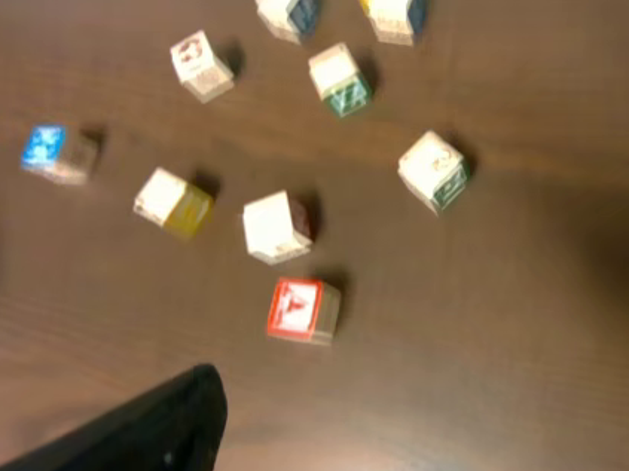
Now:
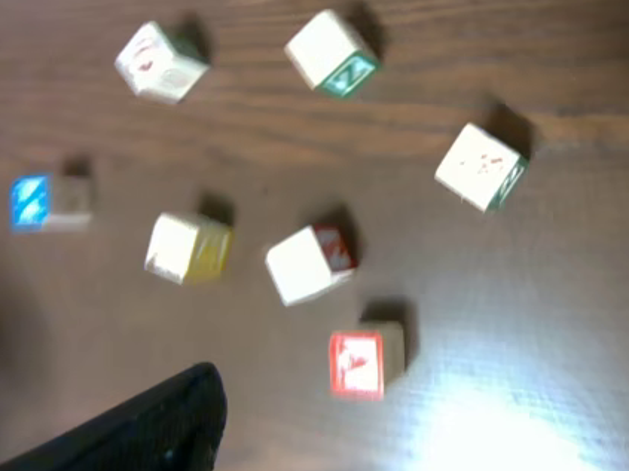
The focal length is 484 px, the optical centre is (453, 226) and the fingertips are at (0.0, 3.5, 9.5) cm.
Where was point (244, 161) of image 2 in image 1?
[243, 148]
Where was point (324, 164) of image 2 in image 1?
[309, 159]
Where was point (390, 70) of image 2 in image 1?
[379, 99]
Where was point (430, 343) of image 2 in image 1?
[362, 309]
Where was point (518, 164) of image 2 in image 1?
[461, 168]
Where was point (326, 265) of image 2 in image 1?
[291, 224]
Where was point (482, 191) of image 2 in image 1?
[430, 182]
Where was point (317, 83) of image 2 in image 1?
[324, 94]
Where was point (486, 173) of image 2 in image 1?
[438, 169]
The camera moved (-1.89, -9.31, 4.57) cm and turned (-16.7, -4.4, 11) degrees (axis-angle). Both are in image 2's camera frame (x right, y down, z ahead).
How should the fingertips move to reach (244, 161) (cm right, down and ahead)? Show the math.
Same point in image 1: (243, 148)
Lens distortion: small
With the camera's turn undone = (243, 148) rotated by (16.7, 4.4, -11) degrees = (246, 40)
Disparity in y = 40 − 161 = -121 px
Pixels from centre = 40 − 226 = -186 px
Depth = (focal length × move down − pixels from centre × move ahead) / disparity = (484 × (-9.31) − (-186) × 4.57) / (-121) = (-4506.04 − (-850.02)) / (-121) = -3656.02 / (-121) = 30.2 cm
Right of the camera = (x − centre x) × depth / focal length = (244 − 453) × 30.2 / 484 = -13.0 cm
Down from the camera = (y − centre y) × depth / focal length = (161 − 226) × 30.2 / 484 = -4.1 cm
From the fingertips = (right, down, depth) − fingertips = (-13.0, -4.1, 30.2) − (0.0, 3.5, 9.5) = (-13.0, -7.6, 20.7) cm
Would the fingertips close on that exact spot? no
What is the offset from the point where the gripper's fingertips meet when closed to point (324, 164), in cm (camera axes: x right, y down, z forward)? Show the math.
Same point in image 1: (309, 159)
Lens distortion: small
With the camera's turn undone = (309, 159) rotated by (16.7, 4.4, -11) degrees = (314, 37)
Disparity in y = 37 − 164 = -127 px
Pixels from centre = 37 − 226 = -189 px
Depth = (focal length × move down − pixels from centre × move ahead) / disparity = (484 × (-9.31) − (-189) × 4.57) / (-127) = (-4506.04 − (-863.73)) / (-127) = -3642.31 / (-127) = 28.7 cm
Right of the camera = (x − centre x) × depth / focal length = (324 − 453) × 28.7 / 484 = -7.6 cm
Down from the camera = (y − centre y) × depth / focal length = (164 − 226) × 28.7 / 484 = -3.7 cm
From the fingertips = (right, down, depth) − fingertips = (-7.6, -3.7, 28.7) − (0.0, 3.5, 9.5) = (-7.6, -7.2, 19.2) cm
Would the fingertips close on that exact spot? no
